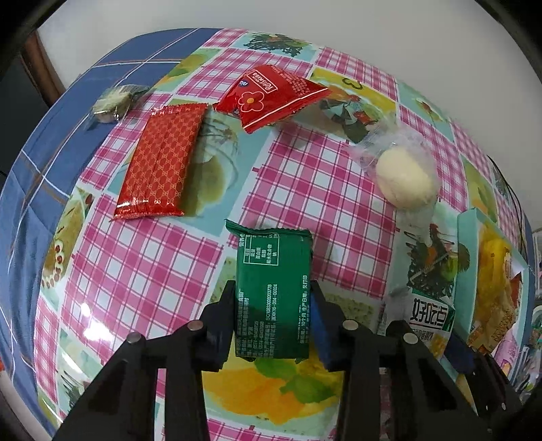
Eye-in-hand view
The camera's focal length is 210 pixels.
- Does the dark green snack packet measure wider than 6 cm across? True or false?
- False.
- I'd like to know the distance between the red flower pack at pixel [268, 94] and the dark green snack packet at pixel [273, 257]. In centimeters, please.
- It comes to 10.9 cm.
